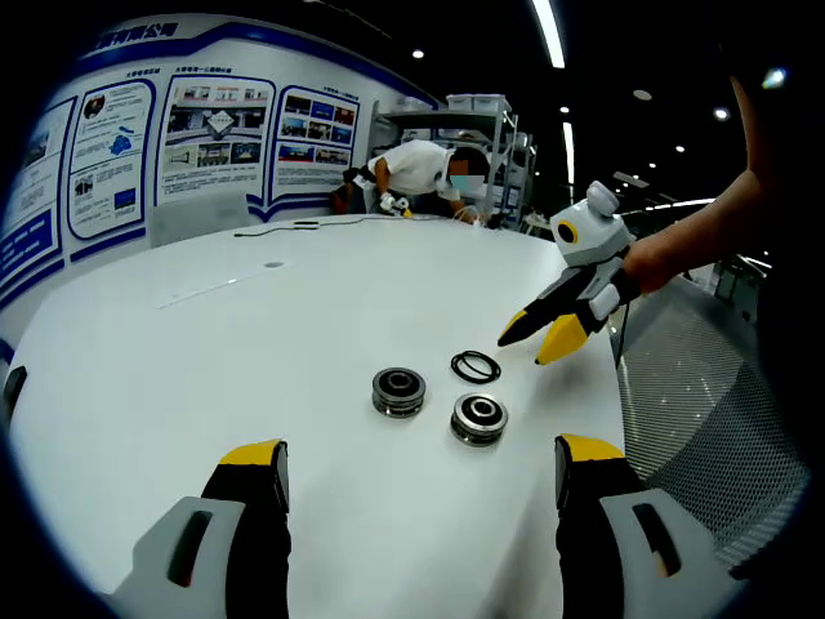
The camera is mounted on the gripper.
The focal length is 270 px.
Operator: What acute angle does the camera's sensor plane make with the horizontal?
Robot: 65°
